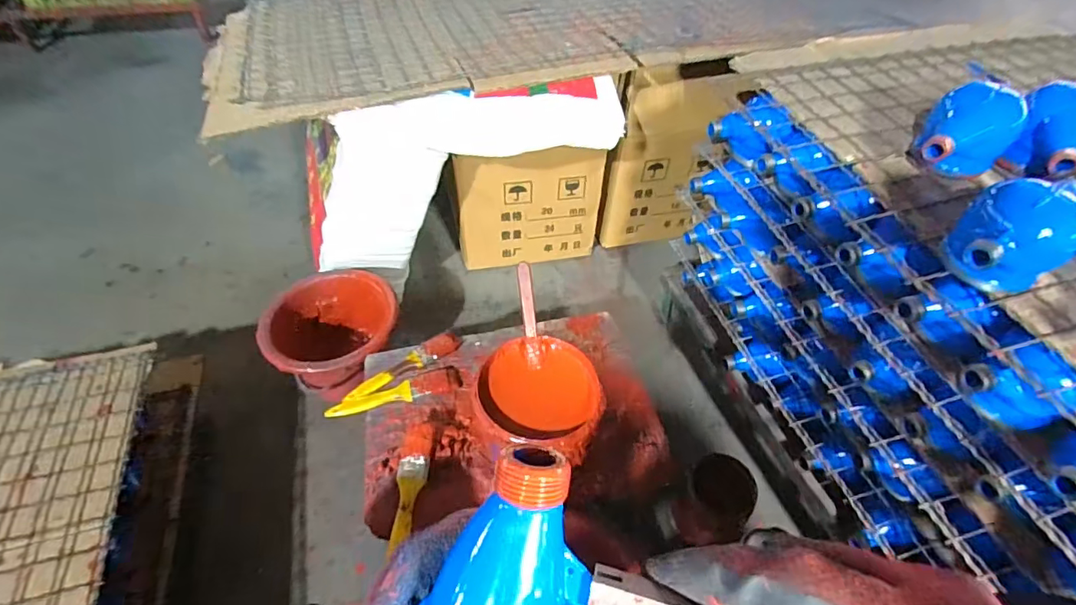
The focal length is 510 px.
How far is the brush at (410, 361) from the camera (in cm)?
74.5
